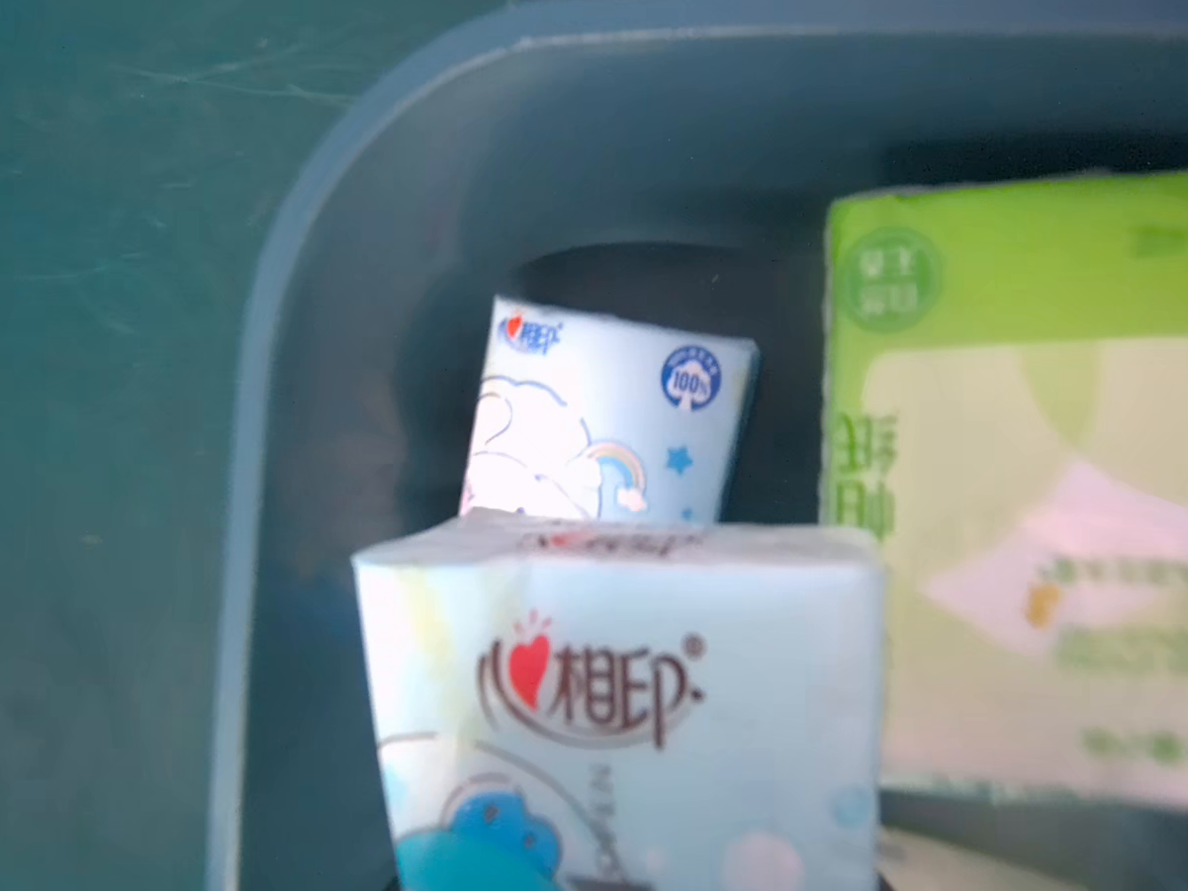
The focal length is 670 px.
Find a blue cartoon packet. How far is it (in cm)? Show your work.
Location: (611, 404)
Endpoints: (477, 404), (734, 447)
Span in pixels = √((734 - 477)² + (447 - 404)²) = 261 px
Real span ≈ 4.9 cm
Depth = focal length · real span / span in pixels = 670 · 4.9 / 261 = 12.6 cm
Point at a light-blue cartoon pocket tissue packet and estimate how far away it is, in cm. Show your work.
Location: (631, 684)
Endpoints: (392, 827), (873, 827)
Span in pixels = 873 - 392 = 481 px
Real span ≈ 4.7 cm
Depth = focal length · real span / span in pixels = 670 · 4.7 / 481 = 6.5 cm
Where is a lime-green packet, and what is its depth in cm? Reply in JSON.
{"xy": [1066, 330], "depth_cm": 8.3}
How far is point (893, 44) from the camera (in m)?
0.085
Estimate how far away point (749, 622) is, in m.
0.060
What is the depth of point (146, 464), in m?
0.187
